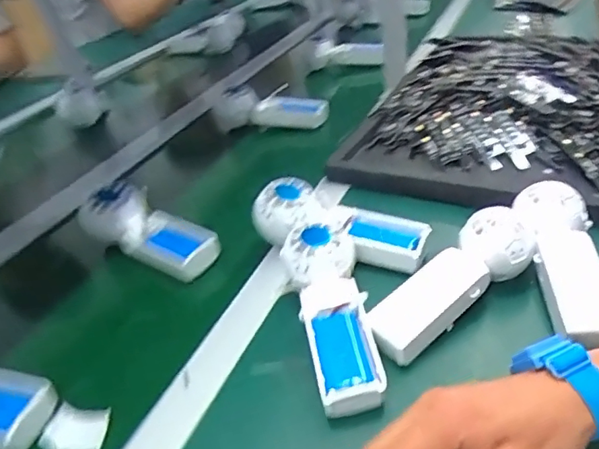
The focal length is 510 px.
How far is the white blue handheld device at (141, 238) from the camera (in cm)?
54.4
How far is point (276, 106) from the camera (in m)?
0.774
